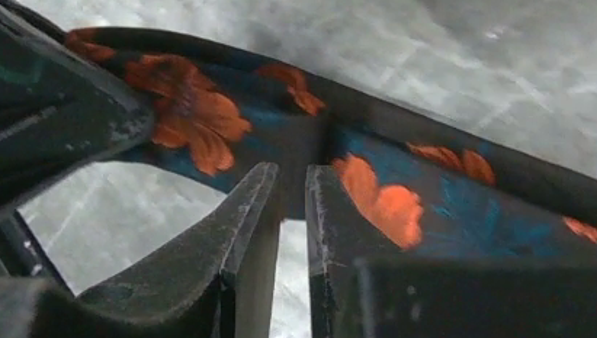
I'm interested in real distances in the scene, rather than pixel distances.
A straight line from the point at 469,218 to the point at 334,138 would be 49 mm long.
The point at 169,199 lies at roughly 256 mm from the camera.
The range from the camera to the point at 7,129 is 163 mm.
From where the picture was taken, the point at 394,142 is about 197 mm away.
